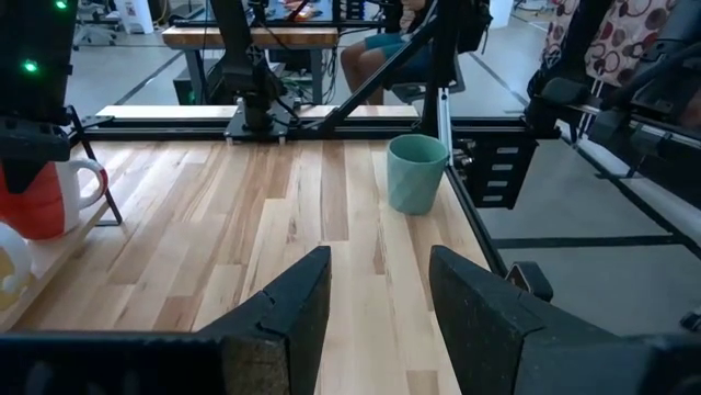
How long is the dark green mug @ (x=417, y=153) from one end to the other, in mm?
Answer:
124mm
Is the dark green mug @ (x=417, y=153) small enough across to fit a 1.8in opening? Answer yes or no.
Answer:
no
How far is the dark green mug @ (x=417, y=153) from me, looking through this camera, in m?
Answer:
0.560m
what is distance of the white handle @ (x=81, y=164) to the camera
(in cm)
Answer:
42.5cm
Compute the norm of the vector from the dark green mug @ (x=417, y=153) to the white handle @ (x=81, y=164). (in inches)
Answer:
17.8in
